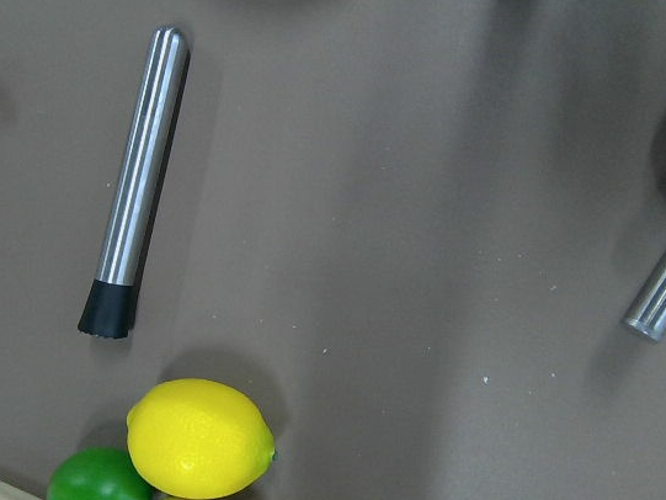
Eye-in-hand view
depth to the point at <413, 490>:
34.1 centimeters
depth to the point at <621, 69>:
32.6 centimeters
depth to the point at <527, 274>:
33.2 centimeters
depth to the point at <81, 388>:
39.1 centimeters
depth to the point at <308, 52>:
36.6 centimeters
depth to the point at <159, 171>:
37.5 centimeters
